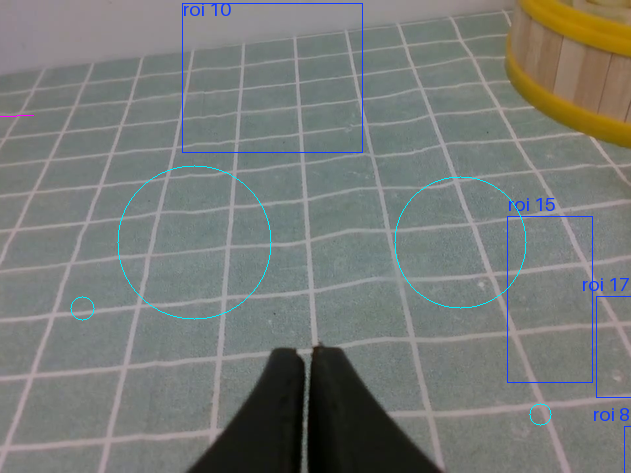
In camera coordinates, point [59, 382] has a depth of 283 mm.
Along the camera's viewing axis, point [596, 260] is 316 mm out.
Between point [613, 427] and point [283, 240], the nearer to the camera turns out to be point [613, 427].
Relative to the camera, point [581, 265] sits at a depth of 315 mm.
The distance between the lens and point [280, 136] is 430 mm.
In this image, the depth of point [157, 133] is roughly 446 mm.
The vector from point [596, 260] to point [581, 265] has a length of 9 mm.
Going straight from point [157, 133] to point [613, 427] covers 350 mm.
